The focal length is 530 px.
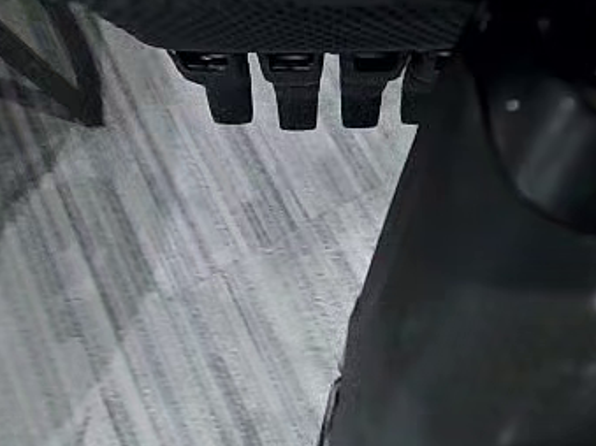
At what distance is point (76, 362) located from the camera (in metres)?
0.651

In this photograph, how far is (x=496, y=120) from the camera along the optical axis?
5.3 cm

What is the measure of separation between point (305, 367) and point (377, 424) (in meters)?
0.552

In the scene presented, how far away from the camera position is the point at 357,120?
16.5 cm

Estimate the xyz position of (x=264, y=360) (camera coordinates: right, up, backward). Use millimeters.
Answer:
(-36, -156, -621)

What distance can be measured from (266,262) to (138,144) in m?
0.230

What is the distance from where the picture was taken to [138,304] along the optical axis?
2.146 ft

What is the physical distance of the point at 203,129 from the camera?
2.245 ft

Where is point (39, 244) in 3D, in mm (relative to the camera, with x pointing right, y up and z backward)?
(-317, -26, -684)

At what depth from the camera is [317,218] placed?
2.105ft

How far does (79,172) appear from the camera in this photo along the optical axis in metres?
0.695

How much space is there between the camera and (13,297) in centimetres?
67.6

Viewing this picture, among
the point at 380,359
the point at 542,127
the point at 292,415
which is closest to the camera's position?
the point at 542,127

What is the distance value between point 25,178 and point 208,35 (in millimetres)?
705

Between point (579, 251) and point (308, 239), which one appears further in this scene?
point (308, 239)

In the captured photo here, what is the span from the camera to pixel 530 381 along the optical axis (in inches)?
2.45

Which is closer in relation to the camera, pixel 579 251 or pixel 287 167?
pixel 579 251

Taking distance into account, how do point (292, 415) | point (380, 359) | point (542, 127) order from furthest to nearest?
point (292, 415)
point (380, 359)
point (542, 127)

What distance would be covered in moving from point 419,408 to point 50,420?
0.672 m

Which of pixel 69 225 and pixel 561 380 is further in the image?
pixel 69 225

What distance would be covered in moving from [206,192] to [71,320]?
0.714 ft

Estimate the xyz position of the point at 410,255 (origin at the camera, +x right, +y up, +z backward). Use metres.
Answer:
(0.014, -0.004, -0.065)

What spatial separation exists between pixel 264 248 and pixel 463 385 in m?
0.581
